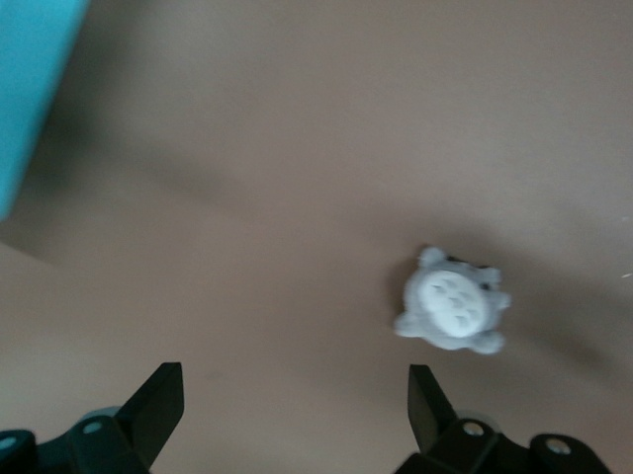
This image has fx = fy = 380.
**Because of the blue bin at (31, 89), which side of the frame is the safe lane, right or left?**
right

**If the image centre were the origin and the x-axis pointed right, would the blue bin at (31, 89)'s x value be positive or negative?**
negative

